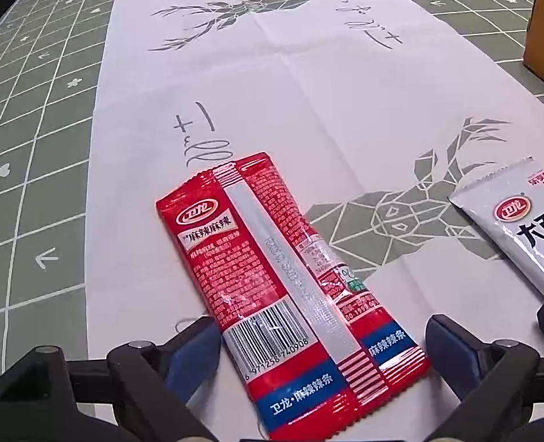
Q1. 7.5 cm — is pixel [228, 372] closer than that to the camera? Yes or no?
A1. No.

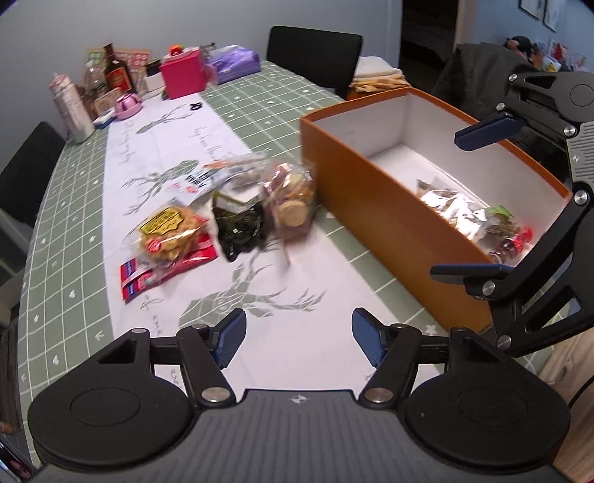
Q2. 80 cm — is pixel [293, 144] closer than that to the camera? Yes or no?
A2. Yes.

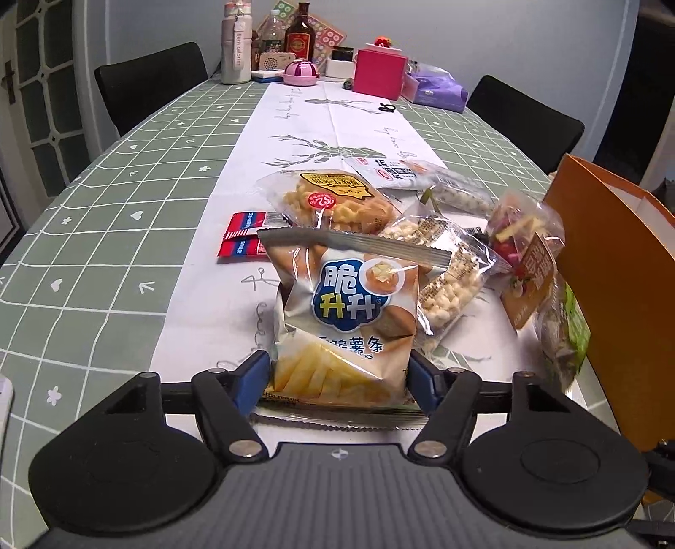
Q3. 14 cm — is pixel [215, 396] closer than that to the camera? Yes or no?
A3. Yes.

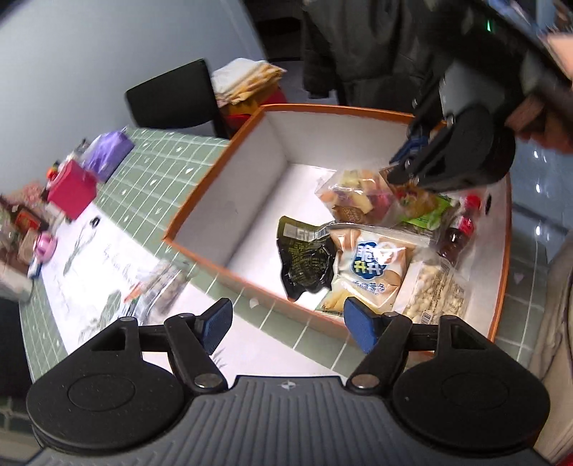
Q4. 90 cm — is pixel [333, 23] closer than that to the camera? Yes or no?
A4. Yes.

